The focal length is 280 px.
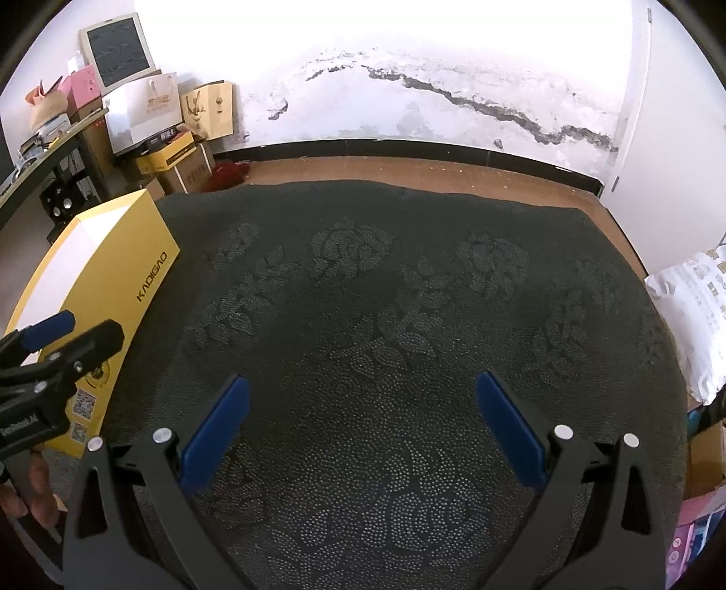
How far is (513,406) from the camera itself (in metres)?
0.081

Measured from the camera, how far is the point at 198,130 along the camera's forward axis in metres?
1.177

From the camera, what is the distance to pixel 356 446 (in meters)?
0.180

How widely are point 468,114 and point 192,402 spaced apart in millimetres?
1579

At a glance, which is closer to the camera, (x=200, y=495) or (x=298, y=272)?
(x=200, y=495)

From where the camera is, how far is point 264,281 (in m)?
0.281

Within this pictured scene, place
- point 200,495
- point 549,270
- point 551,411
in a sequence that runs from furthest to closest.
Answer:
1. point 549,270
2. point 551,411
3. point 200,495

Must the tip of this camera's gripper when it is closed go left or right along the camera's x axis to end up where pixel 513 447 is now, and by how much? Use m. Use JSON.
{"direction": "right", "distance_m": 0.049}

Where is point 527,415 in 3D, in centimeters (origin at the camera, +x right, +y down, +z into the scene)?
(5.4, 3.9, 7.5)

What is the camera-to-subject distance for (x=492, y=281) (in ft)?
0.876

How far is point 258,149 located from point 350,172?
0.659 meters

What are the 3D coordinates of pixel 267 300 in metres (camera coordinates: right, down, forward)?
(-0.097, 0.003, 0.265)

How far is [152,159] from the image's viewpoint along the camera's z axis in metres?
0.938

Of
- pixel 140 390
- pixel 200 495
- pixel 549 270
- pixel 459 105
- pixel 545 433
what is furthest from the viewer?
pixel 459 105

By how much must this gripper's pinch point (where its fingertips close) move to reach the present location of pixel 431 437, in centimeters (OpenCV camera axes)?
(4.8, 6.6, 5.2)

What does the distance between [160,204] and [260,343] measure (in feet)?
1.457

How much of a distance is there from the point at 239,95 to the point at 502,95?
144.5cm

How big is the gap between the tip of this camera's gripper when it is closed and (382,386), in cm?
8.6

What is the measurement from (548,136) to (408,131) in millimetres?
813

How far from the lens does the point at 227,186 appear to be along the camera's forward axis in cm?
132.9

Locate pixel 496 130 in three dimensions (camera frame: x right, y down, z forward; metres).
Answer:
(0.711, -0.901, 1.180)

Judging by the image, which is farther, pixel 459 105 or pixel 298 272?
pixel 459 105

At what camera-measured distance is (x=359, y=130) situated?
1.330 m

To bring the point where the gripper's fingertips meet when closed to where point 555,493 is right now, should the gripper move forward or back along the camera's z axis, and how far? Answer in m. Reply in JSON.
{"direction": "back", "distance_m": 0.087}

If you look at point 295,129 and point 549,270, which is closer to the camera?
point 549,270

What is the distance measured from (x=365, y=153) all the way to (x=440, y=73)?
63.7 centimetres

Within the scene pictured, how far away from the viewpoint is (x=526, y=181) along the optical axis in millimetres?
1275
